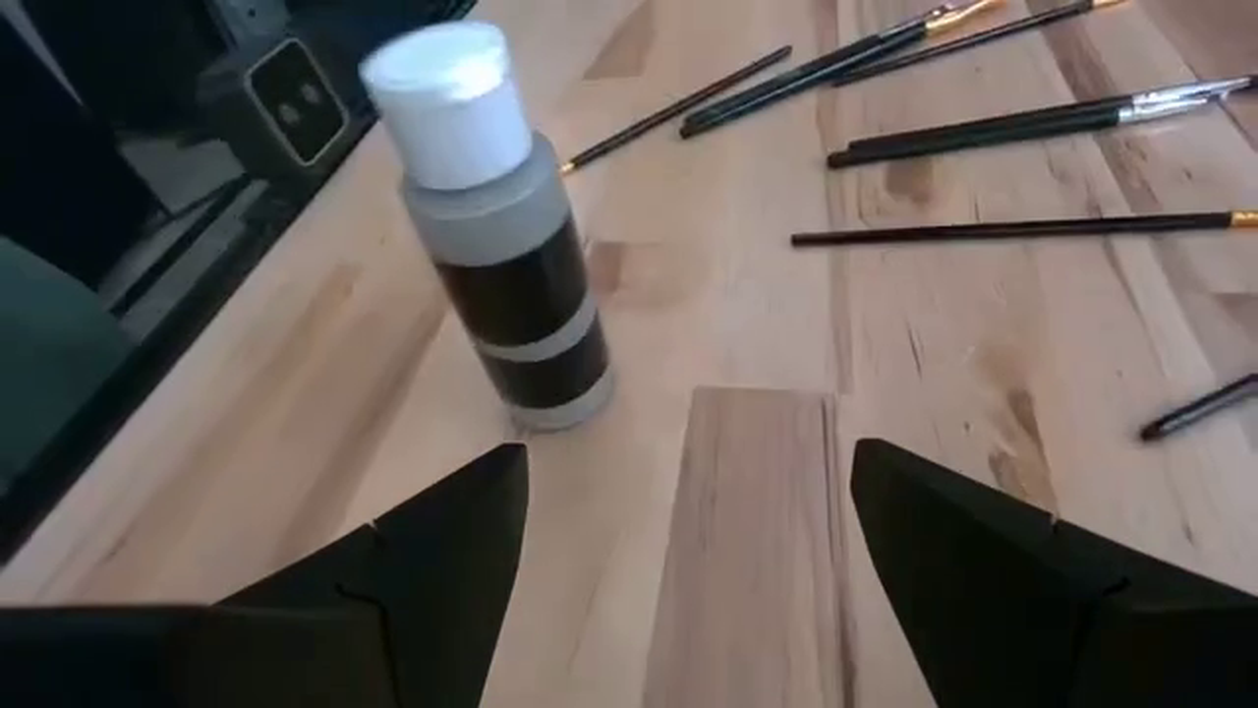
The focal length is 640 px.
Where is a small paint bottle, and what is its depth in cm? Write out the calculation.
Pixel: (482, 185)
Edge pixels: (428, 250), (569, 202)
Size in the image = √((569 − 428)² + (250 − 202)²) = 149 px
Actual size ≈ 3.2 cm
Distance from the camera = focal length × actual size / size in the image = 640 × 3.2 / 149 = 13.7 cm
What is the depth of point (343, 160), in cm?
30.5
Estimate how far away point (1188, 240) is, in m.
0.195
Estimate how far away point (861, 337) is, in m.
0.188
